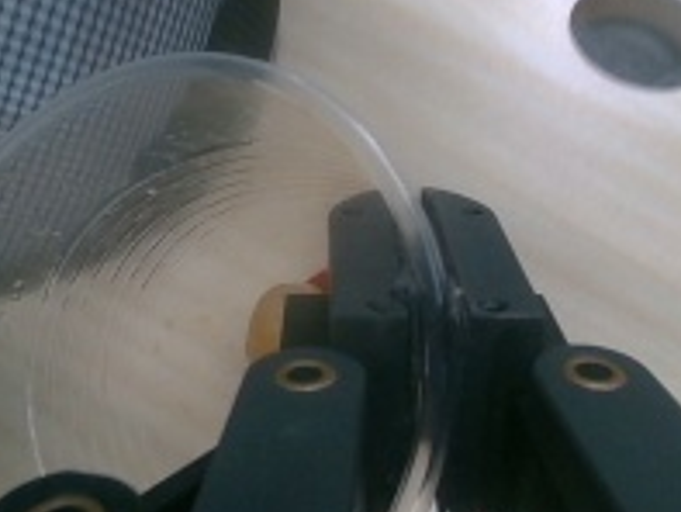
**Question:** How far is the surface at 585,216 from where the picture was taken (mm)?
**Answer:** 222 millimeters

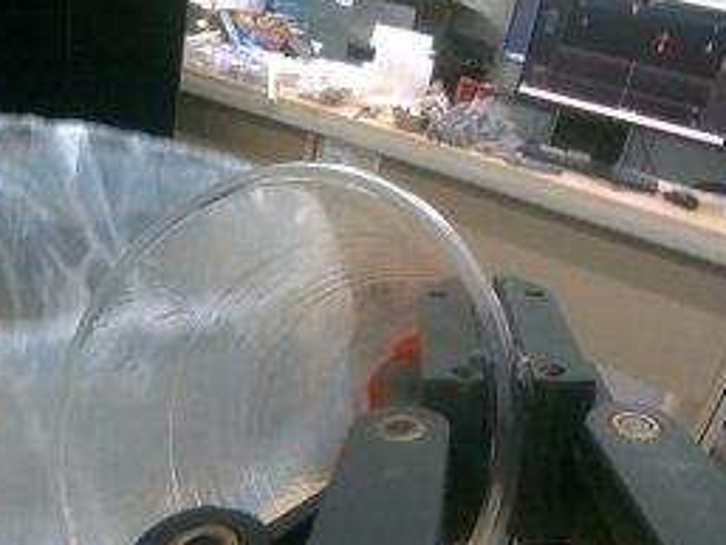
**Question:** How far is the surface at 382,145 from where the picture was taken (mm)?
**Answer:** 1566 millimeters

